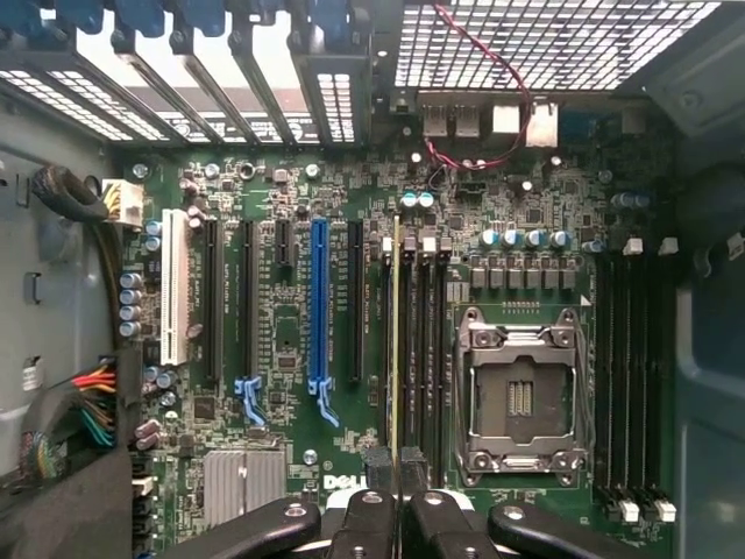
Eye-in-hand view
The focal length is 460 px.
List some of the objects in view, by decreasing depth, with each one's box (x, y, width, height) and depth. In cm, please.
- green motherboard: [126, 113, 547, 444]; 26.6 cm
- black memory slot: [645, 257, 30, 232]; 26.5 cm
- black memory slot: [594, 256, 19, 237]; 26.5 cm
- black memory slot: [610, 256, 21, 233]; 26.5 cm
- black memory slot: [397, 254, 19, 192]; 26.5 cm
- black memory slot: [629, 257, 19, 233]; 26.4 cm
- black memory slot: [430, 256, 18, 231]; 26.4 cm
- black memory slot: [378, 260, 14, 186]; 26.4 cm
- black memory slot: [413, 260, 19, 198]; 26.4 cm
- black memory slot: [347, 220, 17, 163]; 26.2 cm
- black memory slot: [239, 221, 21, 157]; 25.9 cm
- silver metal heatsink: [204, 450, 82, 76]; 25.8 cm
- black memory slot: [201, 220, 24, 162]; 25.7 cm
- blue expansion slot: [308, 218, 32, 209]; 25.6 cm
- white expansion slot: [161, 210, 29, 156]; 25.3 cm
- multicolored wire bundle: [71, 361, 45, 86]; 23.2 cm
- multicolored wire bundle: [21, 432, 42, 48]; 19.4 cm

